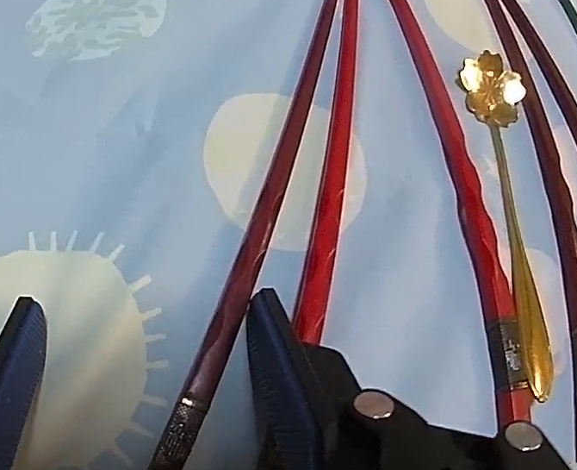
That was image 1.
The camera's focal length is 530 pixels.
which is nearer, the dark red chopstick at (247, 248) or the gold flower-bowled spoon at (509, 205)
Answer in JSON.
{"value": "dark red chopstick"}
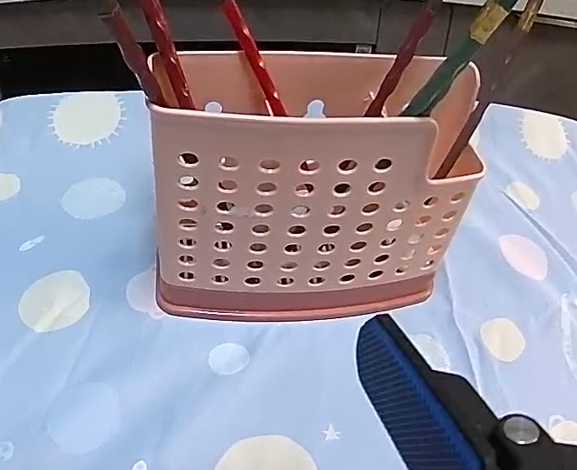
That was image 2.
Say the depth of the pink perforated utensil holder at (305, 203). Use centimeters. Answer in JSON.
{"value_cm": 26.8}
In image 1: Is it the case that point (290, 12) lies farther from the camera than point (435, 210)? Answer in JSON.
{"value": true}
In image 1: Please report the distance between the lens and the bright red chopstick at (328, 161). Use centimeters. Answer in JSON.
{"value_cm": 15.6}
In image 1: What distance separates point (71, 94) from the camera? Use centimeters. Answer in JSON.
{"value_cm": 15.1}
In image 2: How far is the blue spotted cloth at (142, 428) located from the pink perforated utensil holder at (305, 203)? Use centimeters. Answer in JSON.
{"value_cm": 14.8}
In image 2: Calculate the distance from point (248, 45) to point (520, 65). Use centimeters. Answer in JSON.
{"value_cm": 73.3}
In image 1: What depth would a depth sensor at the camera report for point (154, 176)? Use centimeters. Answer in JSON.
{"value_cm": 14.3}
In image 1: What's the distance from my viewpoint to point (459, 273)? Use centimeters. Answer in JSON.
{"value_cm": 14.8}
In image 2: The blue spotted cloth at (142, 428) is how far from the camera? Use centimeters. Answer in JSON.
{"value_cm": 26.7}
